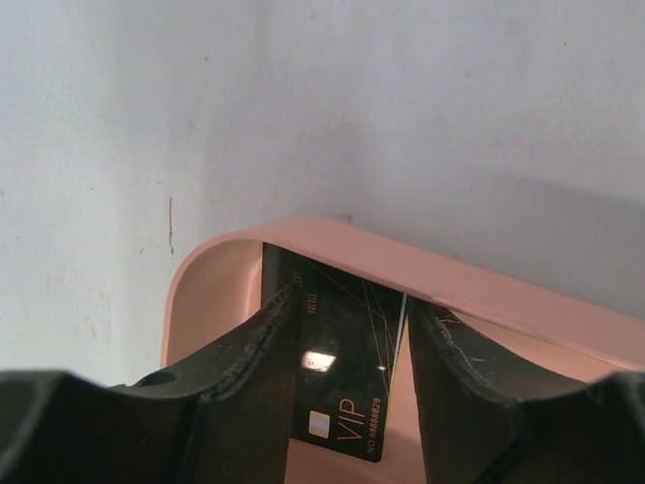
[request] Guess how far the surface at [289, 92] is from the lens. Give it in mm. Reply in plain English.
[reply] The surface at [289, 92] has a depth from the camera of 160 mm.
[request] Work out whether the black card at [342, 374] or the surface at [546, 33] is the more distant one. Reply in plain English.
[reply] Between the black card at [342, 374] and the surface at [546, 33], the greater distance from the camera belongs to the black card at [342, 374].
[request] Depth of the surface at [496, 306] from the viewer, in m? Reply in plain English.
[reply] From the viewpoint of this photo, the surface at [496, 306] is 0.116 m away.
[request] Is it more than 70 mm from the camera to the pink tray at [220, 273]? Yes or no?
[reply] Yes
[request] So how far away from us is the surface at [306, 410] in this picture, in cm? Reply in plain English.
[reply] Seen from the camera, the surface at [306, 410] lies at a depth of 18.0 cm.
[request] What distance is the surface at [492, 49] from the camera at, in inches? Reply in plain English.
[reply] The camera is separated from the surface at [492, 49] by 5.0 in.
